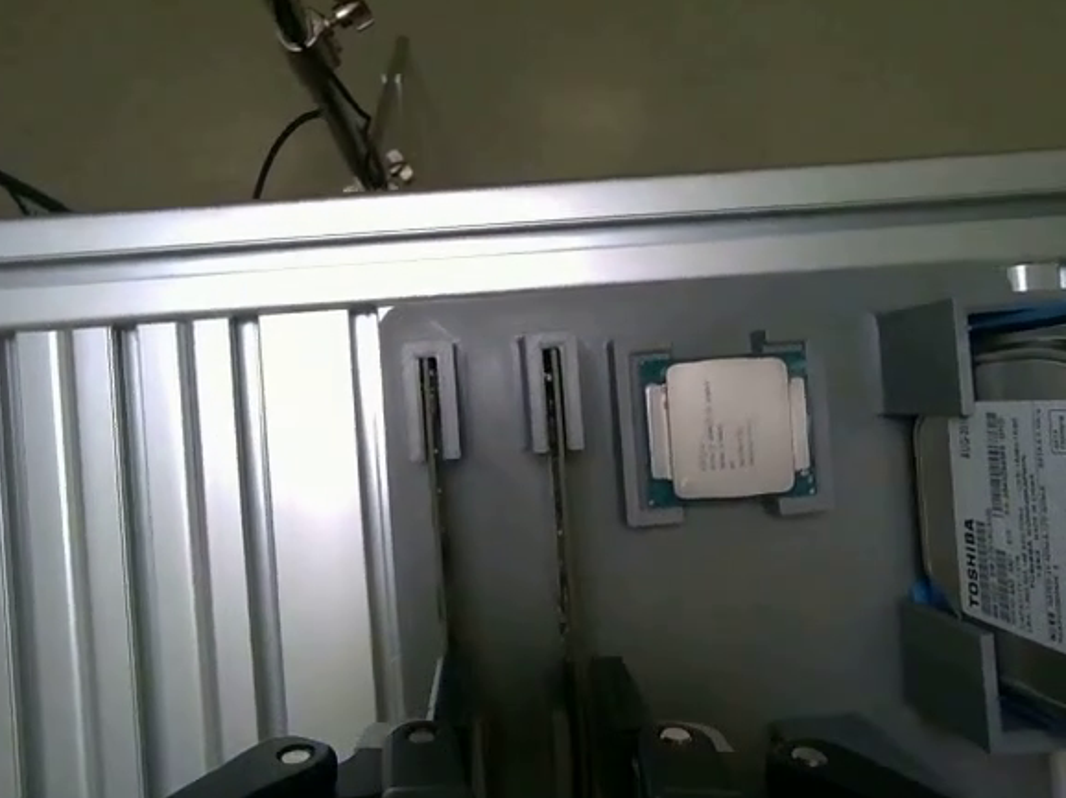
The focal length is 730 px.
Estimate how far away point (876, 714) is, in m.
0.233
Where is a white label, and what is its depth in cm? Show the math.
Position in the image: (1011, 445)
Edges: (1007, 402), (1007, 629)
Size in the image = 629 − 402 = 227 px
Actual size ≈ 6.1 cm
Depth = focal length × actual size ÷ size in the image = 730 × 6.1 ÷ 227 = 19.6 cm
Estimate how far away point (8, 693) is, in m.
0.237
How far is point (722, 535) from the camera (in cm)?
23.4
